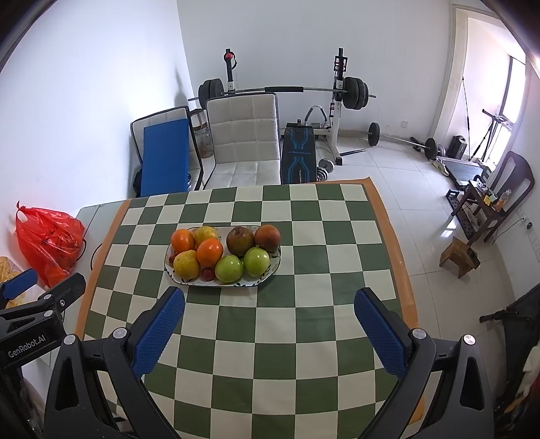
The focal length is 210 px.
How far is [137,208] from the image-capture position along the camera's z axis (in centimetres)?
61.2

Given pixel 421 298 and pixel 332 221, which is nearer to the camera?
pixel 332 221

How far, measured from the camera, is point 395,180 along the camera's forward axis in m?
1.709

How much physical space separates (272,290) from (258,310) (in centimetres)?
5.3

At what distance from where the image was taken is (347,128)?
2.152 metres

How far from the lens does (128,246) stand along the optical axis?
20.45 inches

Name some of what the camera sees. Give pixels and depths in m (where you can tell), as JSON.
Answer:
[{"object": "white patterned oval plate", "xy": [277, 262], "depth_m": 0.439}, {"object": "red plastic bag", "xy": [49, 243]}, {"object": "weight bench", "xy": [299, 152], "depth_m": 1.683}]

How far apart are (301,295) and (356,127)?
2393 mm

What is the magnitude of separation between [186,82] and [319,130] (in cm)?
151.1

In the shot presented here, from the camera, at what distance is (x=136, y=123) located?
0.962 meters

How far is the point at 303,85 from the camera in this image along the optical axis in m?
1.742

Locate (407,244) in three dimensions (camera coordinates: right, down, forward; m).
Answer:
(1.013, 0.111, 1.273)

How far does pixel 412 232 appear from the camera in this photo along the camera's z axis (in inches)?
52.66

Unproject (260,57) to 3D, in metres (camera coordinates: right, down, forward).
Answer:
(-0.074, -1.670, 1.508)

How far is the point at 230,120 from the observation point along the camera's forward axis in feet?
3.410

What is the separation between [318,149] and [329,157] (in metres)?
0.172

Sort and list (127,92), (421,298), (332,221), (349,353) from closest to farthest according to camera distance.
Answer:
(349,353) → (332,221) → (127,92) → (421,298)

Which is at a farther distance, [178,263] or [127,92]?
[127,92]
